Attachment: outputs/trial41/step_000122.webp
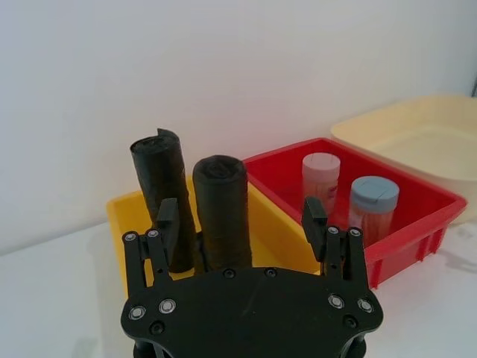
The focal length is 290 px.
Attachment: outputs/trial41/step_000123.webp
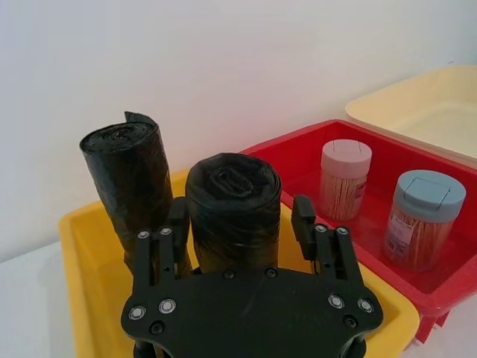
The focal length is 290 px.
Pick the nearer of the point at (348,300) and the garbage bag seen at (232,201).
the point at (348,300)
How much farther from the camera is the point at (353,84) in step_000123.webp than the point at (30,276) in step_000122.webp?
190 millimeters
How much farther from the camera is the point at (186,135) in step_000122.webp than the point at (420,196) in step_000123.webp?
213 millimeters
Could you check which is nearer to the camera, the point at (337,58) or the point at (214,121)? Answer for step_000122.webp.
the point at (214,121)
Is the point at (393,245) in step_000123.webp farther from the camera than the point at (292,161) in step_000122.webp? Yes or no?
no
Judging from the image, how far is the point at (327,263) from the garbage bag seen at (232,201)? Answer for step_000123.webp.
approx. 55 millimeters
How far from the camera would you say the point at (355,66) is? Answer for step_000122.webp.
approx. 590 millimeters
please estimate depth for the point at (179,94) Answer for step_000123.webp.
approx. 344 millimeters
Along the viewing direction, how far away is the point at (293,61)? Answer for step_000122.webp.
approx. 512 millimeters
